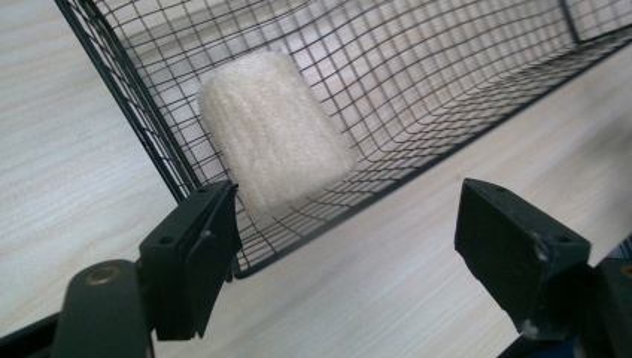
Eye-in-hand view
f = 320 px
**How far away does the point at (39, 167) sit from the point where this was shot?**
The camera is 7.0 inches from the point at (39, 167).

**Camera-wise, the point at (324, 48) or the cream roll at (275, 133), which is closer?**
The cream roll at (275, 133) is the nearer one.

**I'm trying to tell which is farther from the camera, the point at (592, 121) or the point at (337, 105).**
The point at (592, 121) lies farther out.

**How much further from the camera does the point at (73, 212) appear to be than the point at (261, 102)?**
It's 1.2 inches farther away.

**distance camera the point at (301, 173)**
Roughly 6.0 inches.

